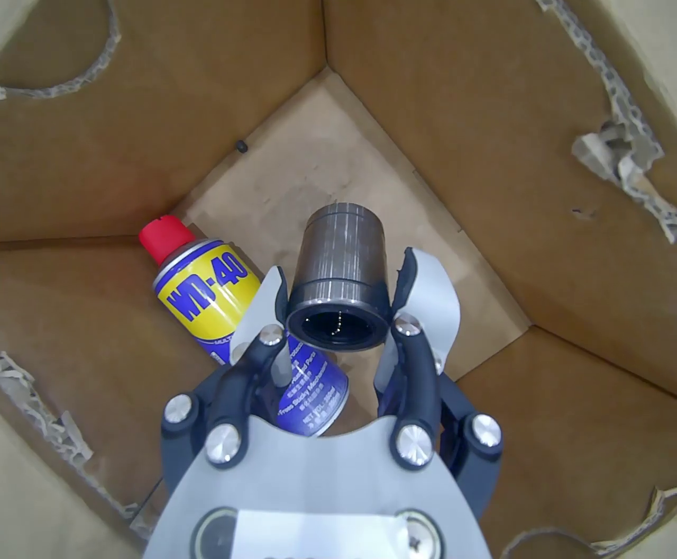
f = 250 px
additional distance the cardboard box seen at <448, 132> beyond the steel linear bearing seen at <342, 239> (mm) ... 23
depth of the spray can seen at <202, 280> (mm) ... 167
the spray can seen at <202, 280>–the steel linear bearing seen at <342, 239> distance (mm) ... 106
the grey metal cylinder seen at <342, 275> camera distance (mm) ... 104
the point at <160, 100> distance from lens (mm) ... 123
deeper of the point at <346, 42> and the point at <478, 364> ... point at <478, 364>
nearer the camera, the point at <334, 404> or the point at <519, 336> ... point at <334, 404>
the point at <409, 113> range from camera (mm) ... 157
